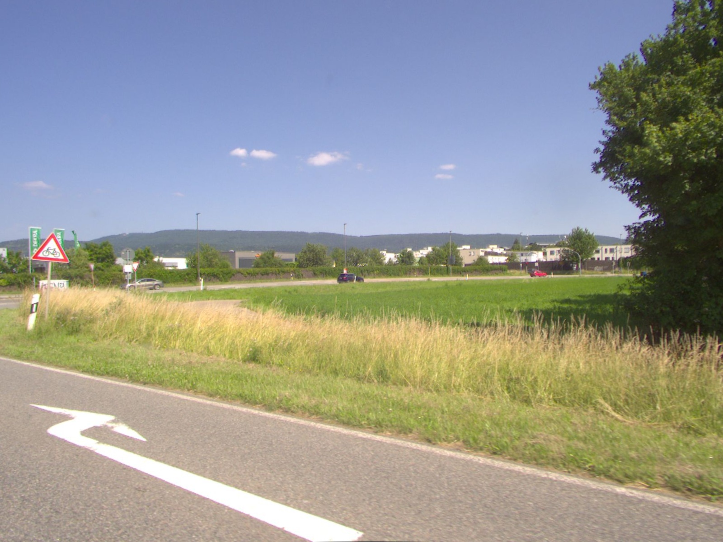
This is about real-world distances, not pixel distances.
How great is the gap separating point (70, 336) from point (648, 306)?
14.8m

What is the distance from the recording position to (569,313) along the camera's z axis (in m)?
23.6

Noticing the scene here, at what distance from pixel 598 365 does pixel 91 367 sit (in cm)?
820

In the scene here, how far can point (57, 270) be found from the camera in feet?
193

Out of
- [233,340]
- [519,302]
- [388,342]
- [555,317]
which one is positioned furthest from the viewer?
[519,302]

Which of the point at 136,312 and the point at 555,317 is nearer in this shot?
the point at 136,312

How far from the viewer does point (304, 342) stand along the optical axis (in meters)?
9.34

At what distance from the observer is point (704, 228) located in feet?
32.3

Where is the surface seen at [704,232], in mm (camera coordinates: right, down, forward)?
(7646, -827, 9775)

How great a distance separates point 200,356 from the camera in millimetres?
8963

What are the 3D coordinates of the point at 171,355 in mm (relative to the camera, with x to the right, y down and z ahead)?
(-3766, 1612, 8854)

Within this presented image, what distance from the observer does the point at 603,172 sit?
11188mm

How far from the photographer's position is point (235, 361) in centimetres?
855

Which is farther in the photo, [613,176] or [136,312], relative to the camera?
[136,312]

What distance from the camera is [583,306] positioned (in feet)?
92.5

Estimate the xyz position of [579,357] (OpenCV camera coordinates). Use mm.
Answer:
(3566, 1362, 7168)

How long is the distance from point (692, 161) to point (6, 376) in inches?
481

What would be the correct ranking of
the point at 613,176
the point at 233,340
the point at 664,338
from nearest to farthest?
the point at 233,340 < the point at 613,176 < the point at 664,338

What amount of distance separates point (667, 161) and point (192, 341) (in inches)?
394

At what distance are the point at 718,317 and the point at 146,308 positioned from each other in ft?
46.1

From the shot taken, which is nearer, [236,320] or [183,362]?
[183,362]

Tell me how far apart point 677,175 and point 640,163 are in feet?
3.06

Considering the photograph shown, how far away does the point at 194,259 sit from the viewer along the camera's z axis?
221 ft
